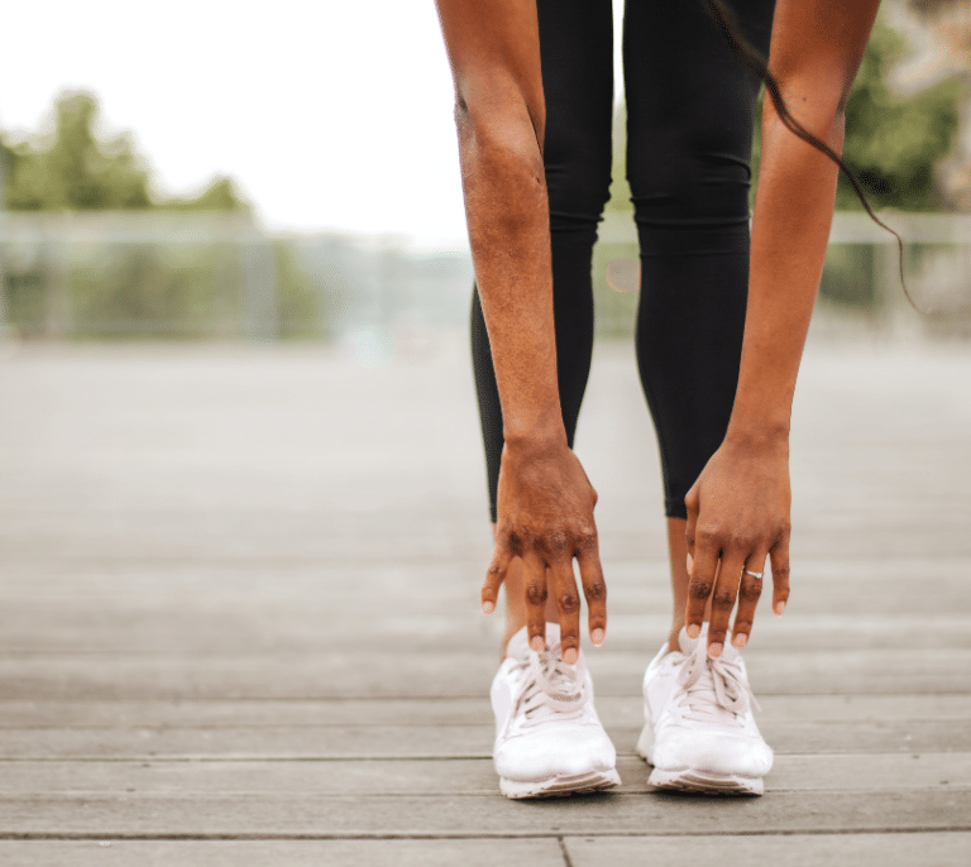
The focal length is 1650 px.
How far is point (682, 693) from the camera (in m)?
1.330
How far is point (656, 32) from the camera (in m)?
1.392
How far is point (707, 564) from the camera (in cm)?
121.4
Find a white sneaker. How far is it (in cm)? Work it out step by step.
Location: (548, 724)
Endpoints: (522, 628), (567, 794)
Apparent span = √((567 - 522)² + (794 - 628)²) = 172 px
True span ≈ 13.5 cm
Distance = focal length · true span / apparent span = 1650 · 13.5 / 172 = 129.5 cm
